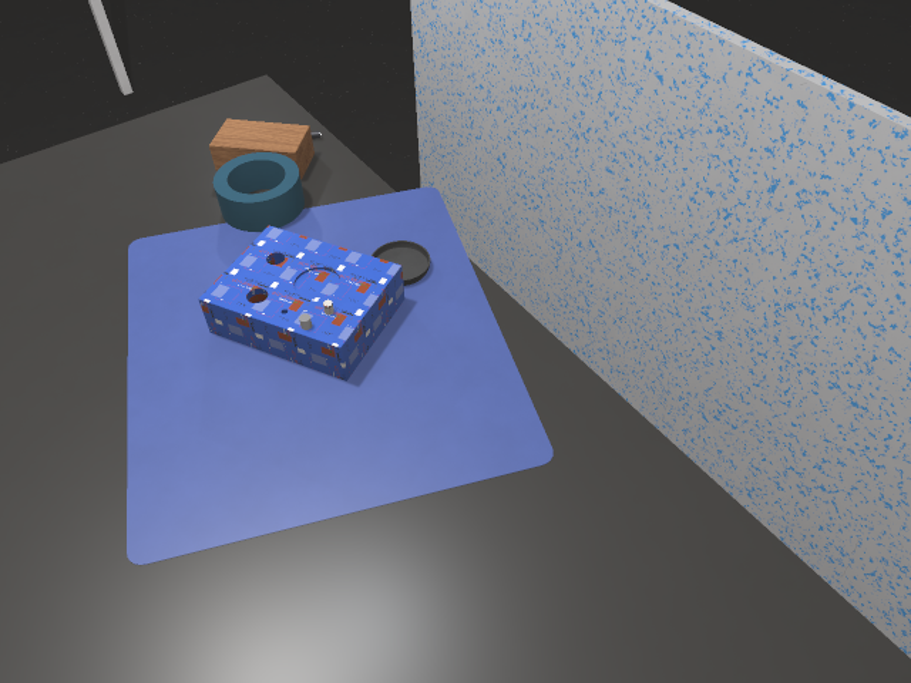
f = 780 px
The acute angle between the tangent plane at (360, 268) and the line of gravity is 90 degrees.
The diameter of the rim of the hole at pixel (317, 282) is 5 cm.
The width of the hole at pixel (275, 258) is 2 cm.
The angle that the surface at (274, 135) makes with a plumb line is 90 degrees.
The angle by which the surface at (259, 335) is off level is 90 degrees.
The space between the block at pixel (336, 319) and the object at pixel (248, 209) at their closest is 6 cm.
